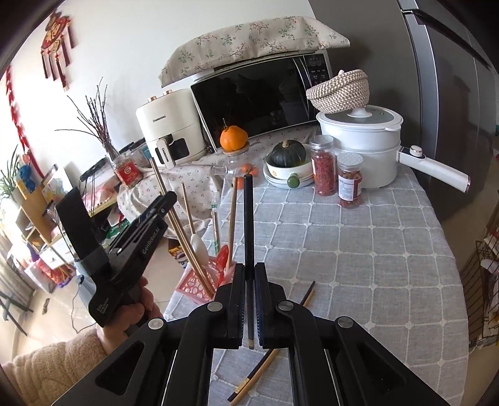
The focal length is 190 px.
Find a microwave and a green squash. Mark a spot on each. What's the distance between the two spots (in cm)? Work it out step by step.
Microwave: pixel (259, 96), depth ≈ 51.2 cm
Green squash: pixel (288, 154), depth ≈ 48.4 cm
Offset across the image ≈ 22.3 cm
Depth offset = 51.2 − 48.4 = 2.8 cm
Total distance = √(offset across the image² + depth offset²) = √(22.3² + 2.8²) = 22.5 cm
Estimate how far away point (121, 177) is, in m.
0.655
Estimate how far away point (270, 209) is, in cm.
48.5
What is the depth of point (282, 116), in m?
0.565
